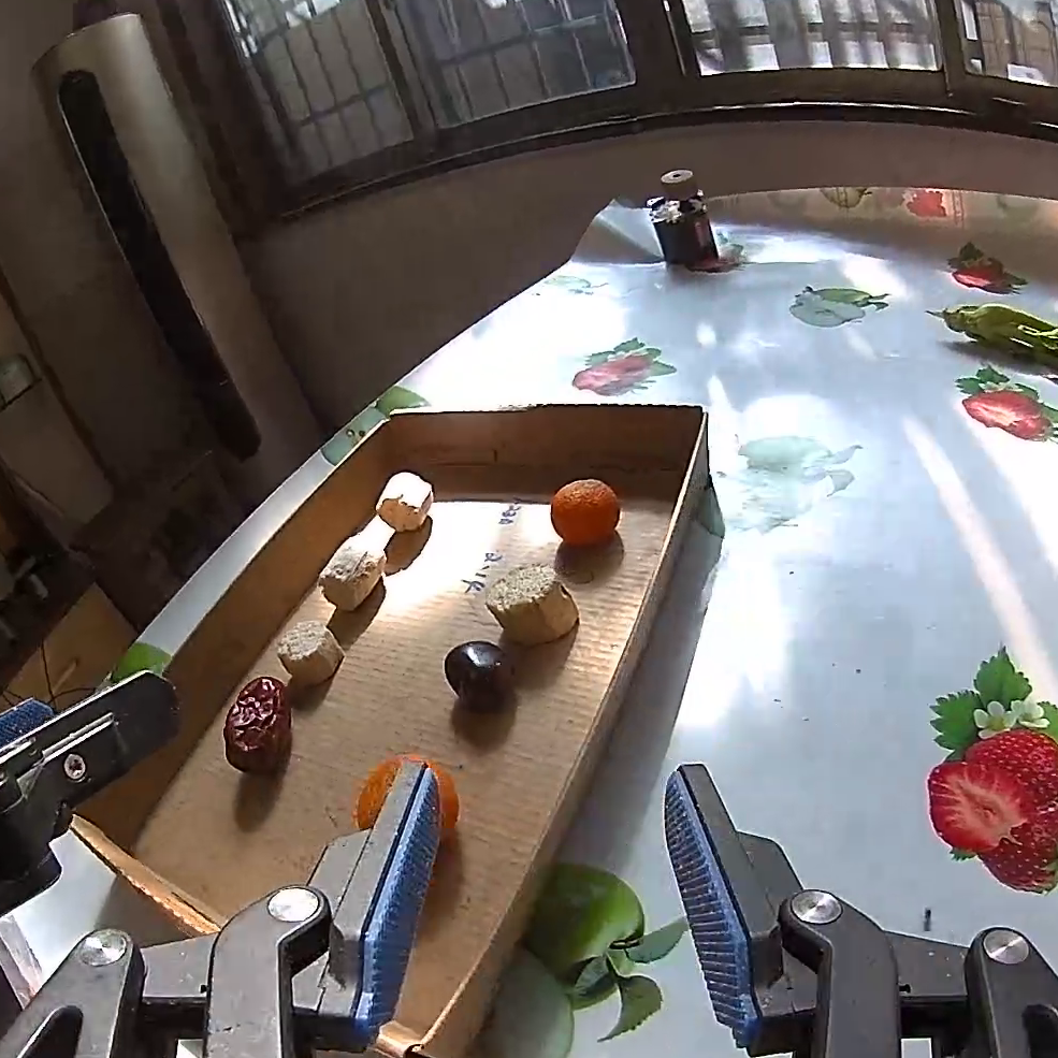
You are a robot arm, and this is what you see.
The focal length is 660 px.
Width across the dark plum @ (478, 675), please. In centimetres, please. About 2.6 cm across.
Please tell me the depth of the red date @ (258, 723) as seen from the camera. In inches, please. That's 9.9 in.
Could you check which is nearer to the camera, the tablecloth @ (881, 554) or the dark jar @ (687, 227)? The tablecloth is in front.
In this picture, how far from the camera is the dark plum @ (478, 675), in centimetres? It's 24.3 cm away.
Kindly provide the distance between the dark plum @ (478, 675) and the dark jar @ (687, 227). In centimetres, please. Around 52.5 cm, point to point.
